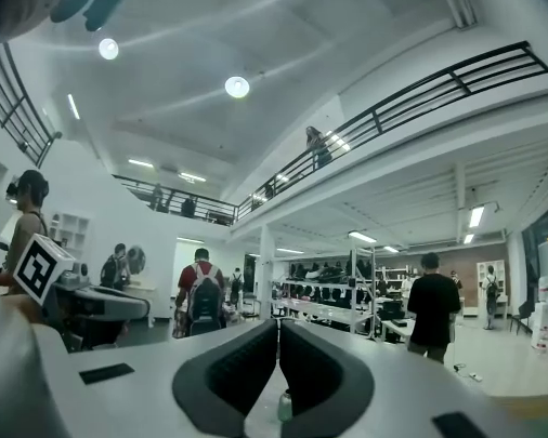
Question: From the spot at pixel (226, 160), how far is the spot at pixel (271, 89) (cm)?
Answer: 350

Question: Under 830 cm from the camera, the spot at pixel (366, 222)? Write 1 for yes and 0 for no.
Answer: 1

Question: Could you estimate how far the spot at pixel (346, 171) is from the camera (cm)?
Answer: 207

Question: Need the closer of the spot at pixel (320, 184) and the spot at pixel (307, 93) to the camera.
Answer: spot at pixel (320, 184)

